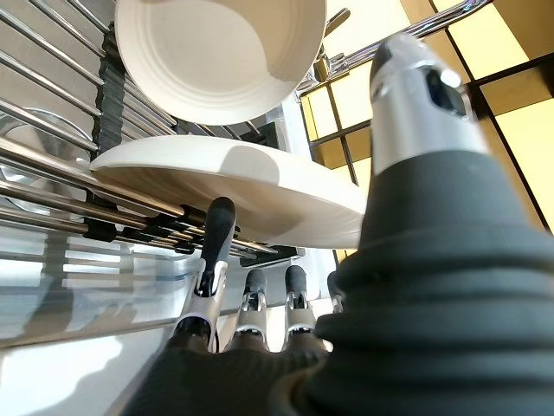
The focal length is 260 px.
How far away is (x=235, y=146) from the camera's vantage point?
0.116 metres

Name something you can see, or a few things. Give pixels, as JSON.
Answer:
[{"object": "rack wires", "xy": [52, 200]}]

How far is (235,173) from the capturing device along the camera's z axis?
0.370ft

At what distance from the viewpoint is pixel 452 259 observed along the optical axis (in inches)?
1.77
